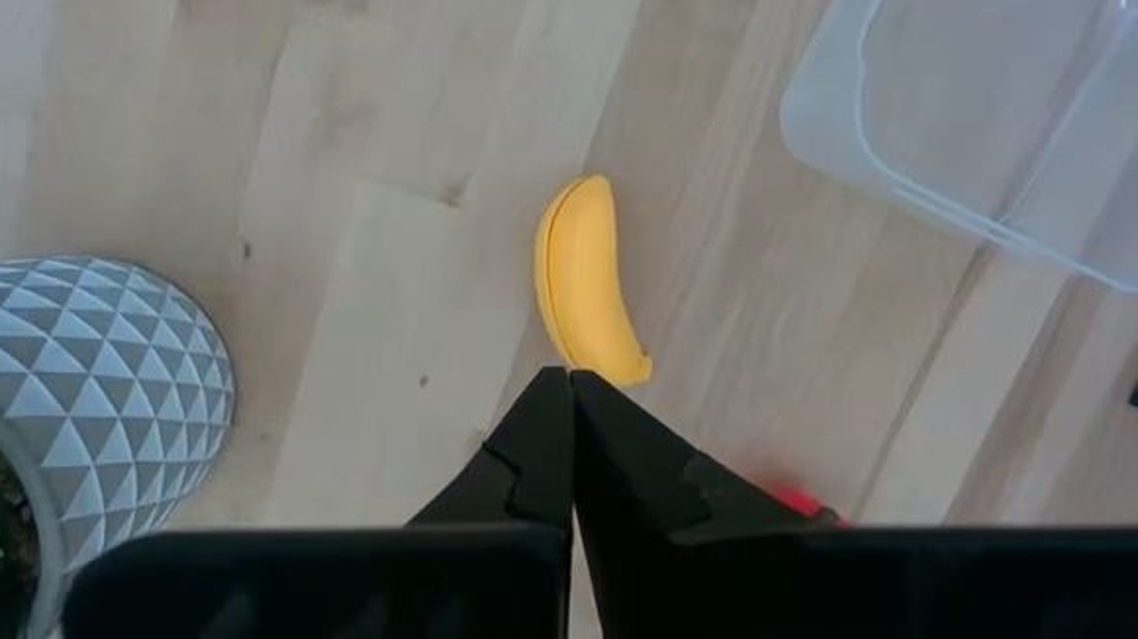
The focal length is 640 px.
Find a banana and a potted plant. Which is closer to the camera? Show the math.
Banana: at (588, 296), depth ≈ 26.3 cm
Potted plant: at (22, 426), depth ≈ 17.4 cm
Compare the depths: 17.4 < 26.3
Closer to the camera: potted plant
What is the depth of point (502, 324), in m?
0.292
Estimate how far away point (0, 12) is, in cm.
26.1
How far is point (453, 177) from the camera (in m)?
0.279
